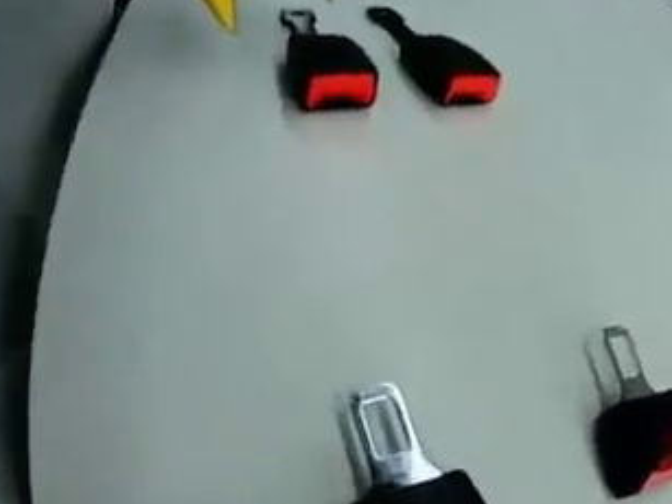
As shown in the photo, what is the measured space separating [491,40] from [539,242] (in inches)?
9.79

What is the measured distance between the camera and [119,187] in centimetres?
23.2

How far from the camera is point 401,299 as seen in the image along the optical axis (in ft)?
0.702

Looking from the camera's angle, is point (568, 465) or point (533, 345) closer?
point (568, 465)

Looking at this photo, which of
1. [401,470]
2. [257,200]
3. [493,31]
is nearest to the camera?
[401,470]

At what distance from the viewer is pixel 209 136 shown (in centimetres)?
26.1

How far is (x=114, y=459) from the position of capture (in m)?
0.155

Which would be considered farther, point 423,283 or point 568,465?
point 423,283

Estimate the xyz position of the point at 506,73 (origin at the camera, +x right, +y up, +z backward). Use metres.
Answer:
(0.141, 0.158, -0.359)

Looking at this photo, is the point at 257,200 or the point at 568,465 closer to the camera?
the point at 568,465

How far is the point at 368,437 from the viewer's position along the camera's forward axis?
17.2 cm

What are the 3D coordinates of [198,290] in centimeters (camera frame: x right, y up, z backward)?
(-6.2, -1.6, -20.3)

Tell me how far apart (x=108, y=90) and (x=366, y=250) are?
0.703 ft

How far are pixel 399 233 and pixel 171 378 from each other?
131 mm

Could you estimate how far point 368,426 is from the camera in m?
0.175

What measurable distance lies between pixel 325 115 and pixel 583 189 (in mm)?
180

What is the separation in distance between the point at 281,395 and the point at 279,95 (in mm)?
196

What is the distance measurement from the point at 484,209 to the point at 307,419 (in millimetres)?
156

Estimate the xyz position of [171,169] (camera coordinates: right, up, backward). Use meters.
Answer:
(-0.090, 0.047, -0.243)

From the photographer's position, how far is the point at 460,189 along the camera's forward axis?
0.263 metres

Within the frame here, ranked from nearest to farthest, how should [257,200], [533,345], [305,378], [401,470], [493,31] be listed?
[401,470] → [305,378] → [533,345] → [257,200] → [493,31]

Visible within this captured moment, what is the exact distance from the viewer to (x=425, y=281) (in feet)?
0.726

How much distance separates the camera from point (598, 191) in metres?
0.287
